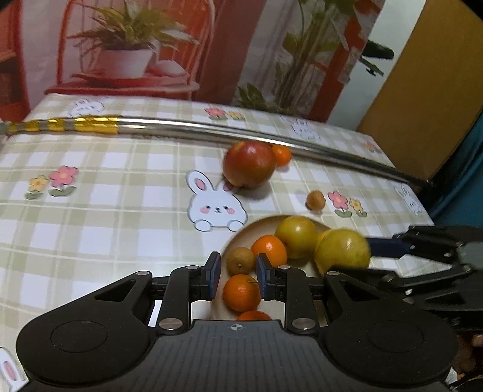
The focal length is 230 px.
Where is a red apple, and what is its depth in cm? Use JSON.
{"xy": [250, 162], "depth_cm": 26.6}
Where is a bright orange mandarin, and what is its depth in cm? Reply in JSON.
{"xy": [270, 245], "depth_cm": 21.0}
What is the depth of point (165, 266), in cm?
20.5
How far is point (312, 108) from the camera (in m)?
0.720
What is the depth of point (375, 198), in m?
0.386
